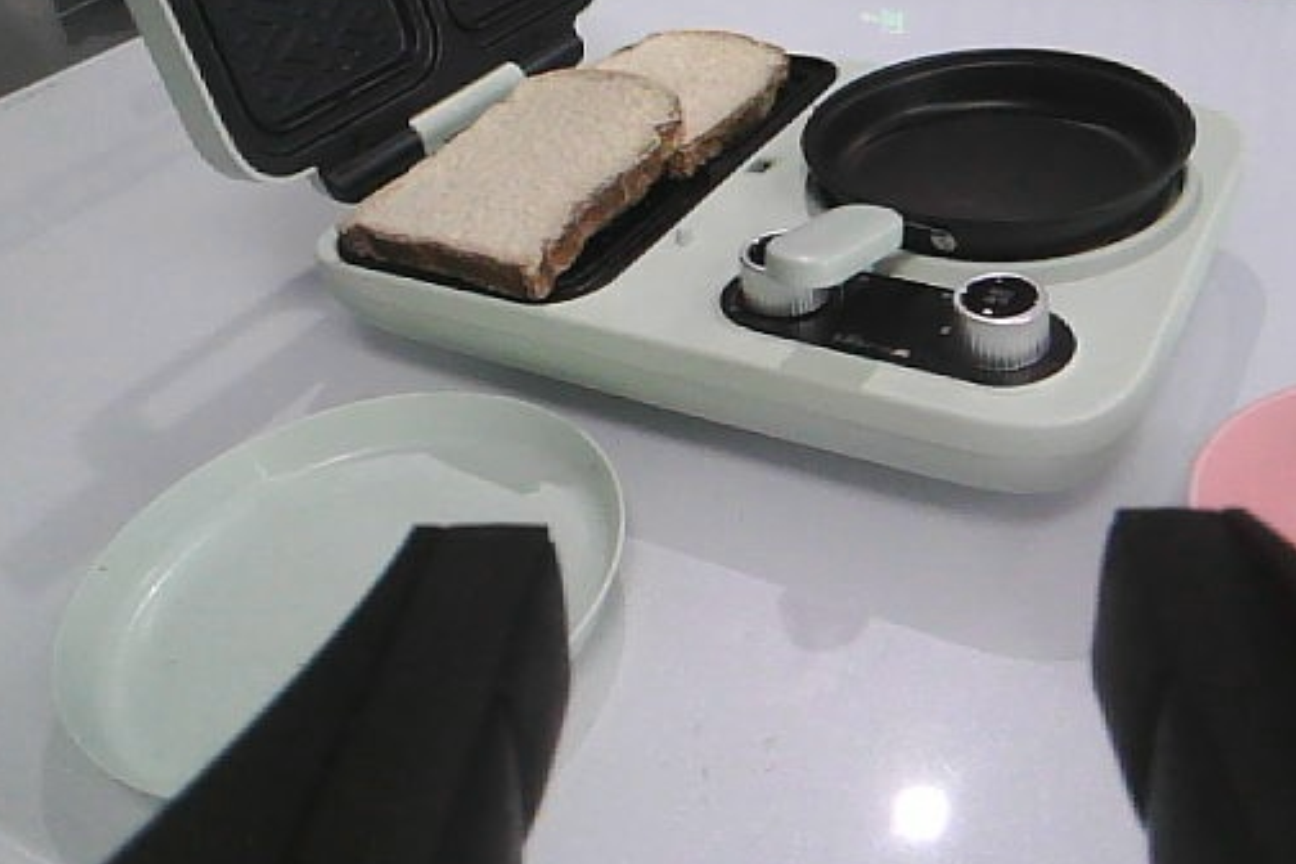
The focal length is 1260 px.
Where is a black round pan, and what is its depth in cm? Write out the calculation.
Pixel: (1009, 155)
Edge pixels: (806, 154), (1189, 154)
Apparent size = 1189 - 806 = 383 px
Actual size ~ 15.6 cm
Depth = focal length * actual size / apparent size = 1260 * 15.6 / 383 = 51.3 cm
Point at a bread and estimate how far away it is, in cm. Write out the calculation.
Pixel: (502, 207)
Edge pixels: (423, 271), (667, 90)
Apparent size = sqrt((667 - 423)**2 + (271 - 90)**2) = 304 px
Actual size ~ 13.3 cm
Depth = focal length * actual size / apparent size = 1260 * 13.3 / 304 = 55.1 cm
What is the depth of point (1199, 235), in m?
0.487
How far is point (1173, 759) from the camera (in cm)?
9.4
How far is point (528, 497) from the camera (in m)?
0.468
